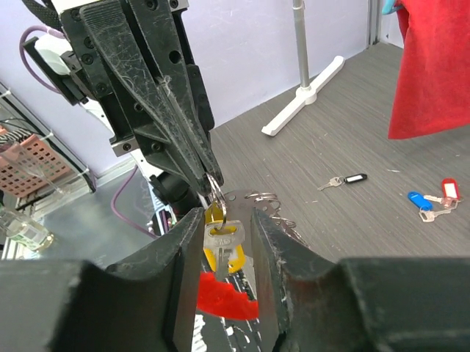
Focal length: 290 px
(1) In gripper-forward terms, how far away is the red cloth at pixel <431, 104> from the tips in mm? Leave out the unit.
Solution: 289
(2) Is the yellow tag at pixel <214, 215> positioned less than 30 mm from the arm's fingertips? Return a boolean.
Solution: True
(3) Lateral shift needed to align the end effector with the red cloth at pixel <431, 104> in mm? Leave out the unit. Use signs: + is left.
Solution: -310
